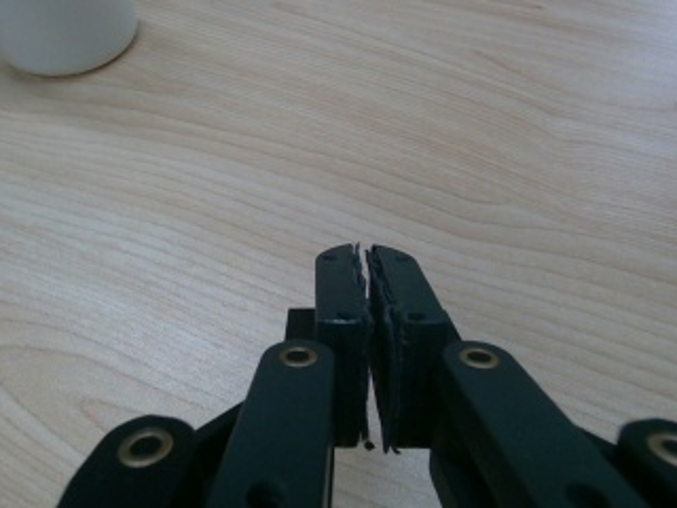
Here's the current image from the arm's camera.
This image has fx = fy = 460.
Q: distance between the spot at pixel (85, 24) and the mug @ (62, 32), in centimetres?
Roughly 1.1 cm.
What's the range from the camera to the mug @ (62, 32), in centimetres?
Roughly 20.2 cm.
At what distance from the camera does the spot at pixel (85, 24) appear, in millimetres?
Roughly 205 mm.
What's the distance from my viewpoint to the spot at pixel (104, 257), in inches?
Roughly 6.4 in.
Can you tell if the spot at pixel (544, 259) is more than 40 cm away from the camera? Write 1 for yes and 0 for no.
0
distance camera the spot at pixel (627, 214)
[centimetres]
Roughly 17.9 cm.
